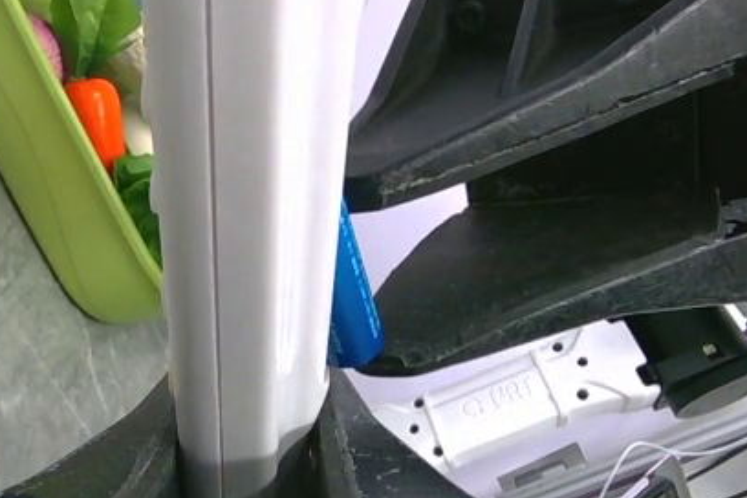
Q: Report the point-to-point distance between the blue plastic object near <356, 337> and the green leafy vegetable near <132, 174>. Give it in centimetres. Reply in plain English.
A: Taking depth into account, the blue plastic object near <356, 337> and the green leafy vegetable near <132, 174> are 41.3 centimetres apart.
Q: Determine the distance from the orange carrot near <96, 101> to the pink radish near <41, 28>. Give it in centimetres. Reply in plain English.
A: The orange carrot near <96, 101> and the pink radish near <41, 28> are 6.3 centimetres apart.
